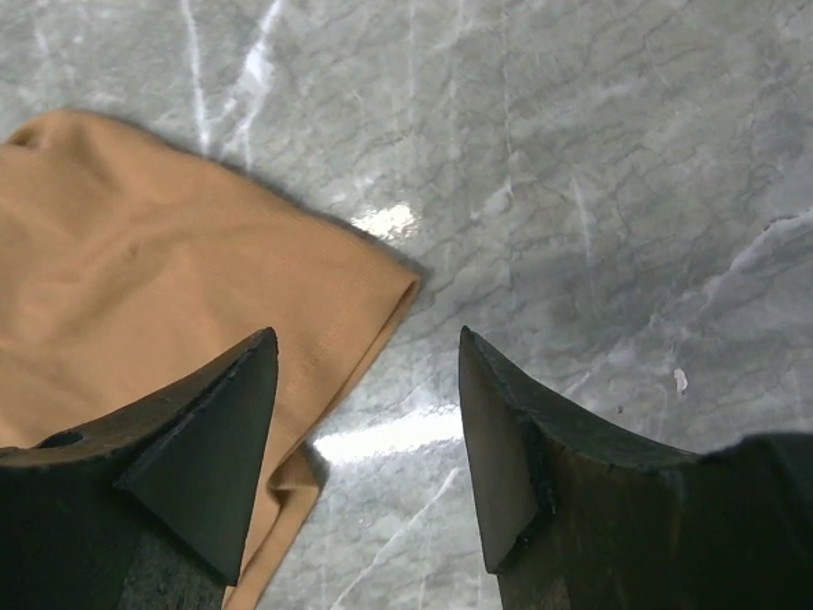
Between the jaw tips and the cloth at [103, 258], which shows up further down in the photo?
The jaw tips.

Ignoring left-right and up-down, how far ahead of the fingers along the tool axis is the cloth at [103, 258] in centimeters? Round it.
7 cm.

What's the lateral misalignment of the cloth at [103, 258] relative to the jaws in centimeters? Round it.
12 cm to the left.

